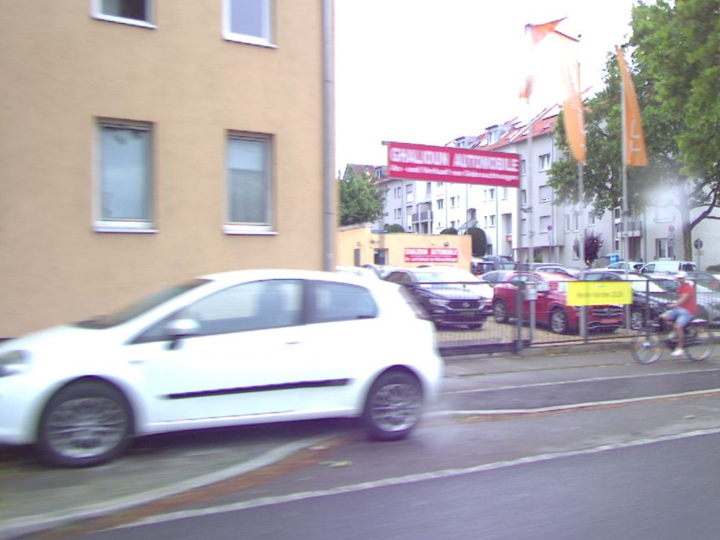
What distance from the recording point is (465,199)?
70437 millimetres

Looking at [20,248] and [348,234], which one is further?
[348,234]

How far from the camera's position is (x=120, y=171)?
10.9 meters

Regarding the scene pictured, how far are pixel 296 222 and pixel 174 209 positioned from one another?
1.94 m

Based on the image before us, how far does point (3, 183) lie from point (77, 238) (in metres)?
1.15

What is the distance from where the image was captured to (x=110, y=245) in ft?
34.4

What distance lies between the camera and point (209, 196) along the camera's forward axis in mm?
11009

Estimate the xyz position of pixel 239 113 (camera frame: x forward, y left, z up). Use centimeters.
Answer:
(1117, 190, 243)

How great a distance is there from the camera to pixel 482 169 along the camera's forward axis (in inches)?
515

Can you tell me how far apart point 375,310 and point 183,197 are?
575cm

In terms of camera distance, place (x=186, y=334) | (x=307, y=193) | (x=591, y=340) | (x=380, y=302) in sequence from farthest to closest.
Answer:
(x=591, y=340)
(x=307, y=193)
(x=380, y=302)
(x=186, y=334)

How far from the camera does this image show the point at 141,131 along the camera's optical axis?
1081 centimetres

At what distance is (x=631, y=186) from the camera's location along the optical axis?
140 feet

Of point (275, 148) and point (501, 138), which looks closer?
point (275, 148)

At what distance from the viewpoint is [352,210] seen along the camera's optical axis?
60651 millimetres

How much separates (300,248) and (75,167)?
352 centimetres

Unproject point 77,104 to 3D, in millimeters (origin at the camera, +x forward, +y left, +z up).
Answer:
(10293, 4048, 2298)

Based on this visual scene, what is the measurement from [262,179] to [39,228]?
10.9 feet

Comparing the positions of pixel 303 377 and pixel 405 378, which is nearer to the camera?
pixel 303 377

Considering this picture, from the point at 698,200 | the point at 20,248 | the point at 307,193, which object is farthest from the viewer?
the point at 698,200

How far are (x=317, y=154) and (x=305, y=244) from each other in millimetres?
1515

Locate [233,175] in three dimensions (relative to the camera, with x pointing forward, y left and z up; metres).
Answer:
(11.53, 2.06, 1.52)

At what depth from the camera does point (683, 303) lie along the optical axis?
12499 mm
